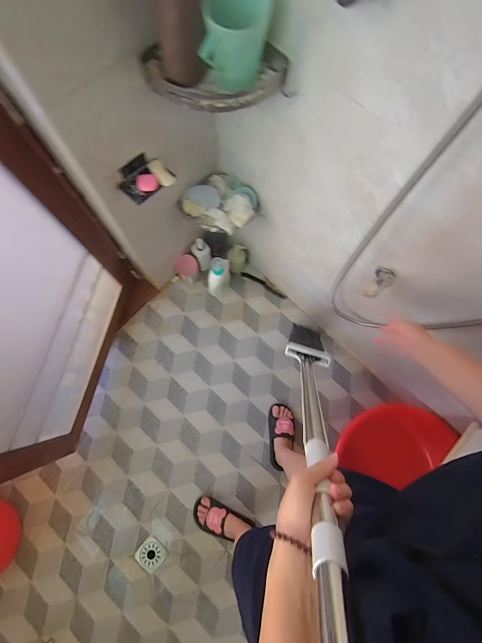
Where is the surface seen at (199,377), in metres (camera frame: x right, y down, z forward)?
(-0.163, 0.221, 1.175)

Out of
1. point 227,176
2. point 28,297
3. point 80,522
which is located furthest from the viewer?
point 80,522

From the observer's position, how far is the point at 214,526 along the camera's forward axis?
1.009 m

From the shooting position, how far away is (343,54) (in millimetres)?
451

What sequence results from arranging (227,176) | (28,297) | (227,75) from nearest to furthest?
(227,75) < (28,297) < (227,176)

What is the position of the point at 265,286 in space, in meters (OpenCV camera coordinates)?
(0.104, -0.148, 1.259)

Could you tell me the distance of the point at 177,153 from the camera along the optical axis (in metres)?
0.735

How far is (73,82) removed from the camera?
48.7 centimetres

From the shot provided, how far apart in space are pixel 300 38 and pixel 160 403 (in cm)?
110.3

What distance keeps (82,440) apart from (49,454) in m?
0.220

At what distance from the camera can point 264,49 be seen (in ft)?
1.772

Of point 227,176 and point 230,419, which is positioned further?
point 230,419

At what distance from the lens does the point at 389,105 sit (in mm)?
461

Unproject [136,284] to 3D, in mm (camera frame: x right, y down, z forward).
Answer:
(-425, -148, 1191)

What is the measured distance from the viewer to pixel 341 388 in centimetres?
122.6

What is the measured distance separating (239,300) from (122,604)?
112.9 cm

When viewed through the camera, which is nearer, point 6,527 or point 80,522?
point 6,527

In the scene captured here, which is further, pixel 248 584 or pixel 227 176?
pixel 227 176

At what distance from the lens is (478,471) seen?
29.8 centimetres

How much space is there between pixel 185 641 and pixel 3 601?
1.981ft

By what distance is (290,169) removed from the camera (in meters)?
0.702

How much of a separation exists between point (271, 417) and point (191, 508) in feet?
1.399

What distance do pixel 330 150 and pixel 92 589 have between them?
4.868 feet
